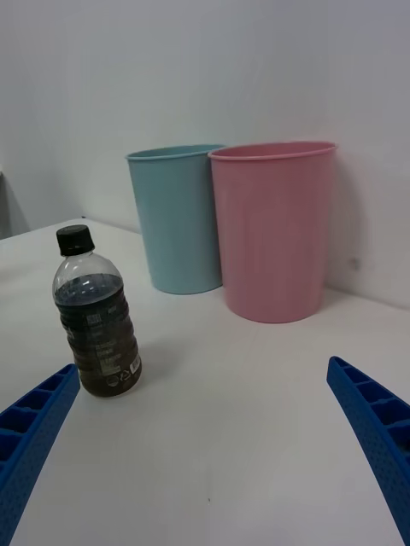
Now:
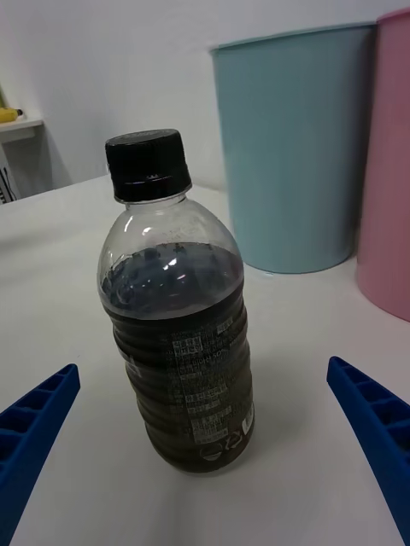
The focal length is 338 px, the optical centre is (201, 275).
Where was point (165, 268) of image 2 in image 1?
[83, 285]
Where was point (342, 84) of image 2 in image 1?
[199, 182]
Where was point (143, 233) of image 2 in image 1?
[73, 269]
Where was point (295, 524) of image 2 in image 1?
[154, 412]
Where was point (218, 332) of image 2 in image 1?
[108, 312]
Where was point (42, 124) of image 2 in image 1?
[1, 175]
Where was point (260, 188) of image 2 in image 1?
[160, 240]
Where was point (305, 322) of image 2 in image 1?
[186, 322]
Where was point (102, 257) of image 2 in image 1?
[54, 280]
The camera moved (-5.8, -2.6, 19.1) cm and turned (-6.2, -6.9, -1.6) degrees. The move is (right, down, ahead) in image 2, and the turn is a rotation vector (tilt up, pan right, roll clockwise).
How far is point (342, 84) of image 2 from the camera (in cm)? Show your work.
Same point in image 1: (199, 182)
Lens distortion: too large to triangulate
Estimated depth ≈ 27.6 cm
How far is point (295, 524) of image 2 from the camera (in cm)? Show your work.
Same point in image 1: (154, 412)
Lens distortion: too large to triangulate
Estimated depth ≈ 17.2 cm
